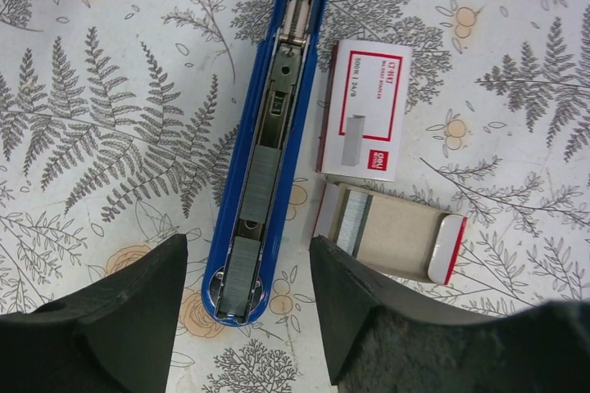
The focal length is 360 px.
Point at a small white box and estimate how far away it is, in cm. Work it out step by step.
Pixel: (368, 78)
Edges: (355, 177), (374, 42)
Span in pixels = sqrt((374 - 355)**2 + (177 - 42)**2) = 136 px
Physical span ~ 6.8 cm
Distance = focal length * physical span / span in pixels = 360 * 6.8 / 136 = 18.0 cm
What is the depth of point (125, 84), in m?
0.192
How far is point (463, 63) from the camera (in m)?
0.189
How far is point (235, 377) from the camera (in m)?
0.197
